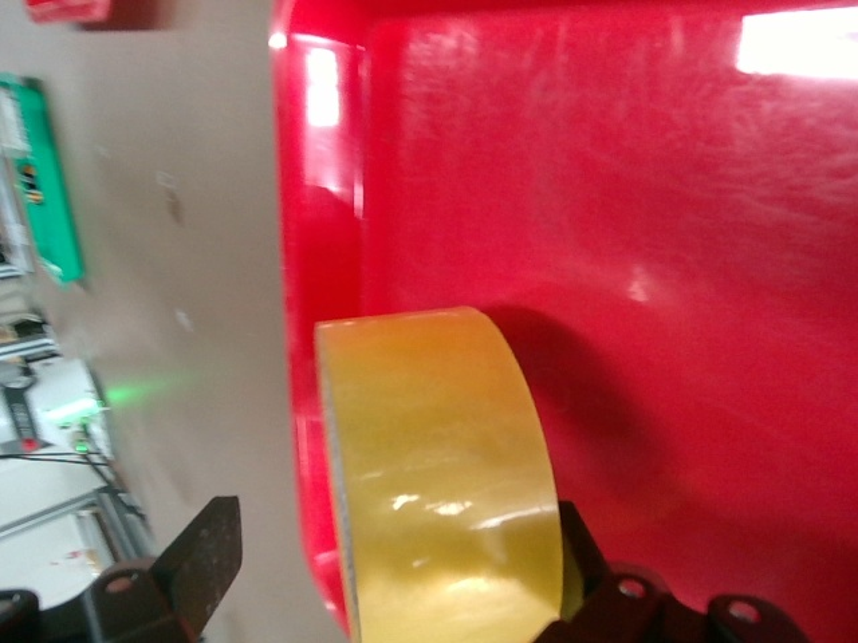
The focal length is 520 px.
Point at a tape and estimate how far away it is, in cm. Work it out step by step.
Position in the image: (445, 496)
Edges: (334, 492), (550, 468)
Size in pixels = √((550 - 334)² + (492 - 468)²) = 217 px
Physical size ≈ 5.2 cm
Depth = focal length × physical size / size in pixels = 520 × 5.2 / 217 = 12.5 cm
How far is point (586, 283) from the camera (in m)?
0.16
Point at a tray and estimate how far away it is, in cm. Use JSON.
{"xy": [621, 177], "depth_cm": 14.3}
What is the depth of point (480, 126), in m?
0.17
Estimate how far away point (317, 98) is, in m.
0.21
